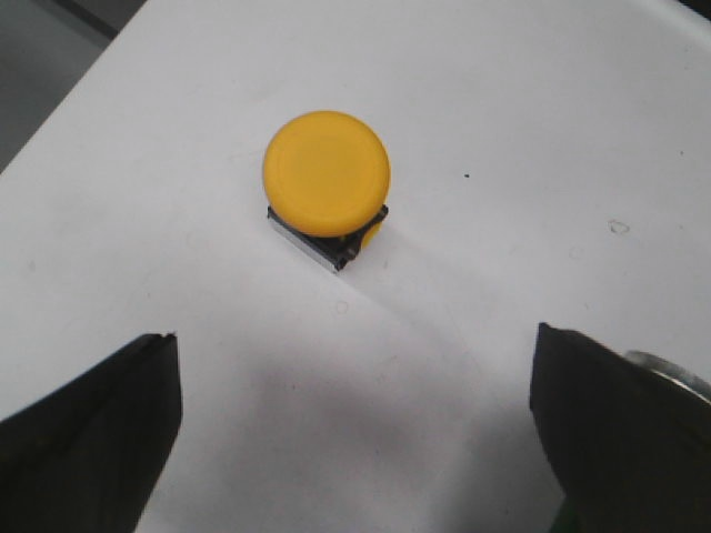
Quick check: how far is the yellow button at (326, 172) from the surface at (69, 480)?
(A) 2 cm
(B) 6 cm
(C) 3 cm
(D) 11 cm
D
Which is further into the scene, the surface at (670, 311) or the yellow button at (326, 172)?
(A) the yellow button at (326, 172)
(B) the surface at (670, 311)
B
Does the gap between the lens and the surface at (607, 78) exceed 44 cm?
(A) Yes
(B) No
B
